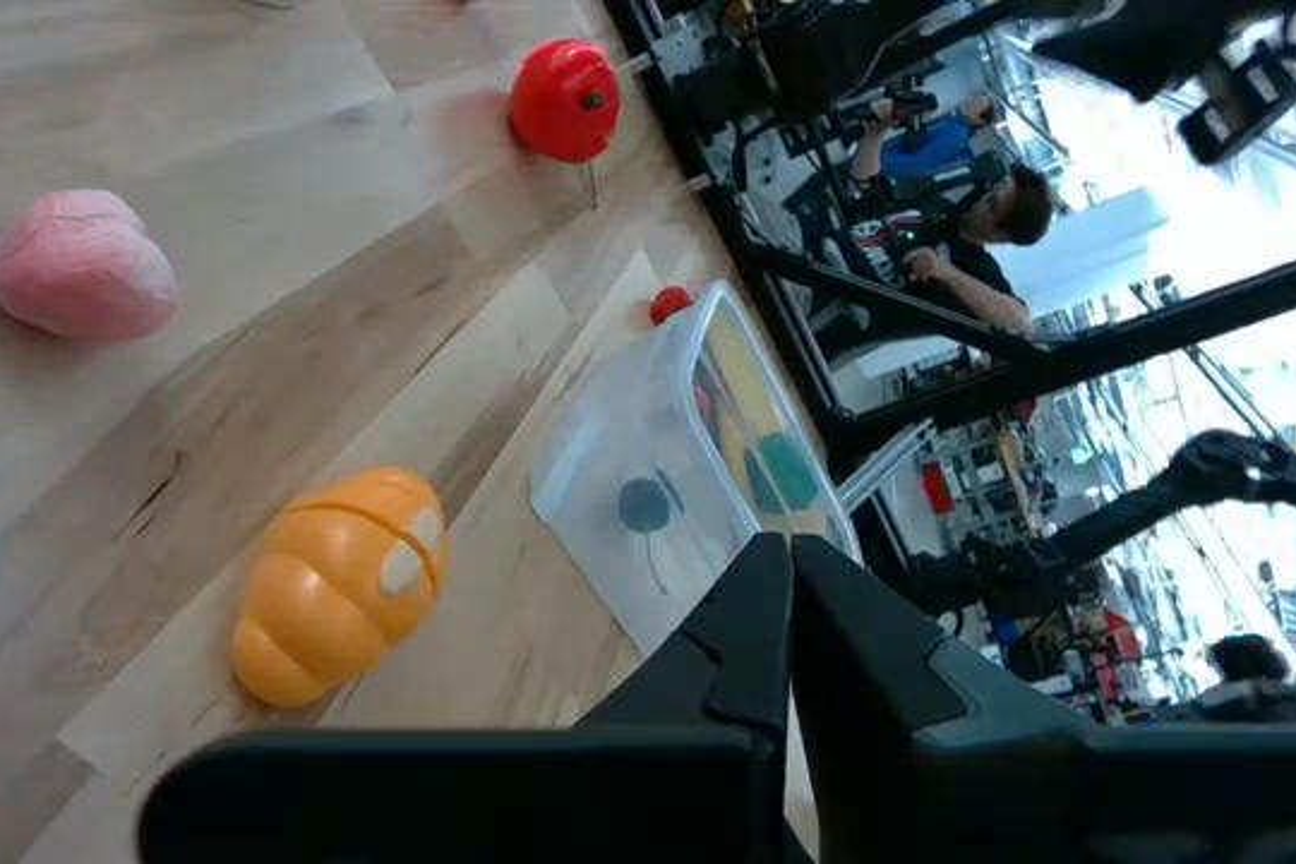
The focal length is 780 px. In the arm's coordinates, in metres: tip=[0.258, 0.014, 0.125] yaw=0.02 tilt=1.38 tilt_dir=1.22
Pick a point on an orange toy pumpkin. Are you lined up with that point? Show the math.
Orange toy pumpkin: pixel (349, 567)
Where the gripper would land if it went straight down: (143, 772)
Gap right in the image ≈ 0.008 m
Gap up in the image ≈ 0.047 m
Image right, in the arm's axes = (cos(yaw), sin(yaw)) = (cos(0.02), sin(0.02)) = (1.000, 0.020)
Image up, in the arm's axes = (-sin(yaw), cos(yaw)) = (-0.020, 1.000)
Move = gap right × image right + gap up × image up = 0.008 × (1.000, 0.020) + 0.047 × (-0.020, 1.000) = (0.007, 0.047) m
Target = tip + move = (0.258, 0.014) + (0.007, 0.047) = (0.265, 0.061) m
Distance to move = √(0.007² + 0.047²) = 0.048 m
Lined up (within 0.02 m)? 0.048 ≥ 0.02, so no
